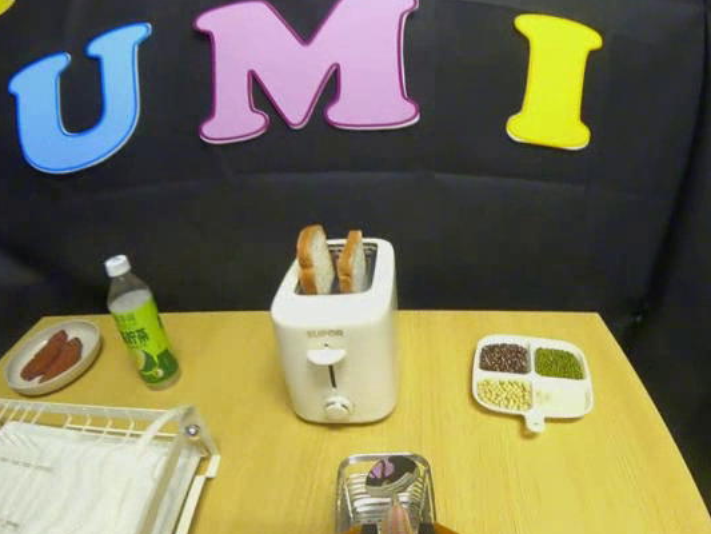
Let me know the depth of the spot at pixel x=526, y=195. (Unit: centimetres) Round it.
=> around 73 cm
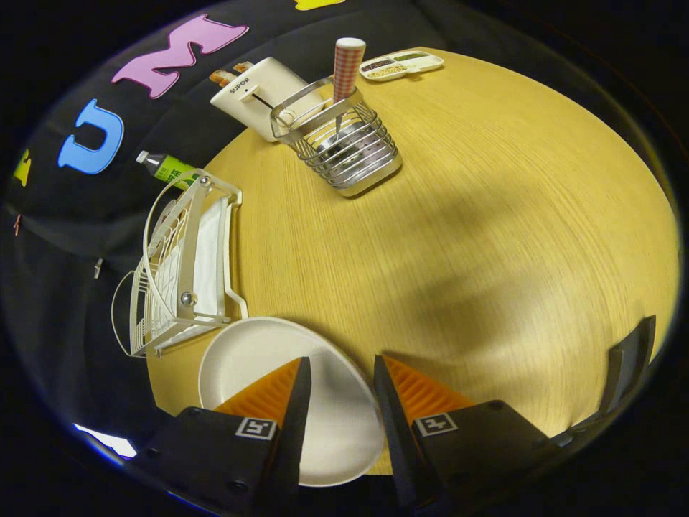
Let me know the depth of the spot at pixel x=418, y=156. (Unit: centimetres) Round it.
=> around 20 cm
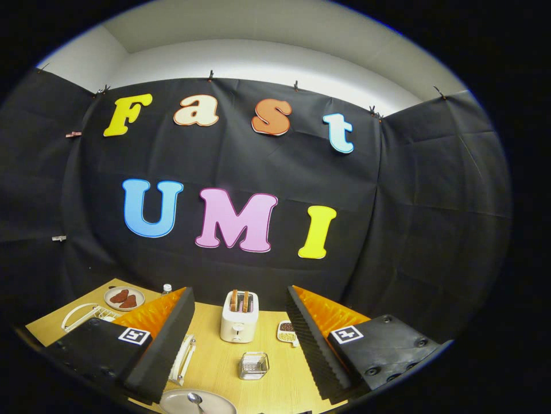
Let me know the depth of the spot at pixel x=200, y=301. (Unit: centimetres) Round it.
=> around 80 cm
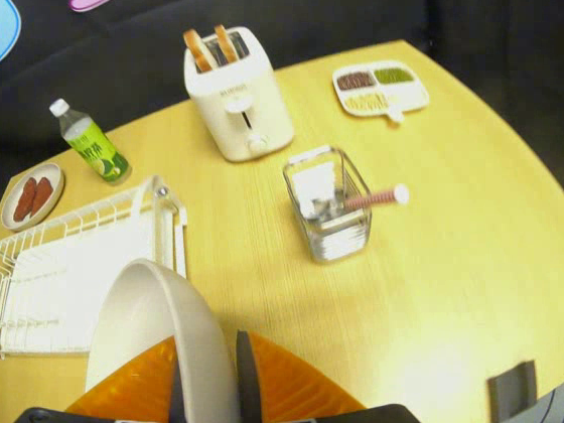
Let me know the depth of the spot at pixel x=77, y=72. (Unit: centimetres) Round it.
=> around 59 cm
